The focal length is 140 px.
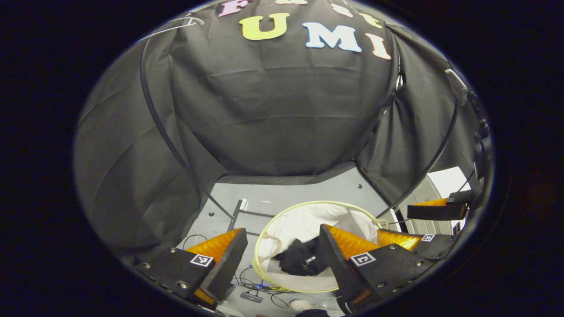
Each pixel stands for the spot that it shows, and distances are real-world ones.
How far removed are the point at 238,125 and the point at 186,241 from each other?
1.035 meters

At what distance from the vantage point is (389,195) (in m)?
0.978

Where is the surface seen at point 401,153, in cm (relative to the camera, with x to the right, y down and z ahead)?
(84.3, -6.0, 72.0)

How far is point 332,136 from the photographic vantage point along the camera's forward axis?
0.857m

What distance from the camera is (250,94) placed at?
727 millimetres

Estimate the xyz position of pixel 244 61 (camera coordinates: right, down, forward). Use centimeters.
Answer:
(-20.0, -61.9, 56.8)

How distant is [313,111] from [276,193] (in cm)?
72.7

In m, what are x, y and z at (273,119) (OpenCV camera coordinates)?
(-0.046, -0.292, 0.839)

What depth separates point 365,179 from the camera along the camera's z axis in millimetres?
1129

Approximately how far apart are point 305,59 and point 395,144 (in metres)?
0.842

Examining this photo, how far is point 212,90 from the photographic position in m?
0.674

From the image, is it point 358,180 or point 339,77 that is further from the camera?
point 358,180

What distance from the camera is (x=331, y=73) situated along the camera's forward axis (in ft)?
2.030

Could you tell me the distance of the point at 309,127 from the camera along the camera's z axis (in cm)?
84.8

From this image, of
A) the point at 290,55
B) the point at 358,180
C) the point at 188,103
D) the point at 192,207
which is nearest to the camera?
the point at 290,55

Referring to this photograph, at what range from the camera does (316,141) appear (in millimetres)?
904

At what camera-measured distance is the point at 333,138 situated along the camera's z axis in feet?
2.845

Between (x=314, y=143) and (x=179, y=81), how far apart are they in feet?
3.426

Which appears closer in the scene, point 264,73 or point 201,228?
point 264,73

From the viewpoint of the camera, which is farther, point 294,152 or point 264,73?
point 294,152

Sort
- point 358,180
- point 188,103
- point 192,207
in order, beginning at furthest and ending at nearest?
point 358,180, point 192,207, point 188,103

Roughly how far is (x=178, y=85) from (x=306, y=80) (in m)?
0.818

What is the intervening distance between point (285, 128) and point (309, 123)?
153 mm
